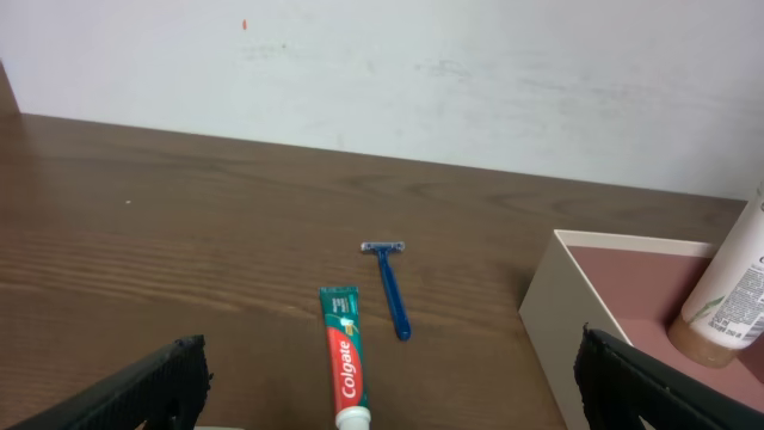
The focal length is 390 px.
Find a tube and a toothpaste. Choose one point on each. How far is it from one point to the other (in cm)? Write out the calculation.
Tube: pixel (718, 326), depth: about 30.3 cm
Toothpaste: pixel (338, 298), depth: about 32.5 cm
Offset in the image plane: about 30.3 cm
Depth offset = 32.5 - 30.3 = 2.2 cm
Total distance = sqrt(offset in the image plane^2 + depth offset^2) = sqrt(30.3^2 + 2.2^2) = 30.4 cm
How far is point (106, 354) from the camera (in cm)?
27.0
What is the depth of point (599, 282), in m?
0.338
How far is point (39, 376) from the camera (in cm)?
25.0
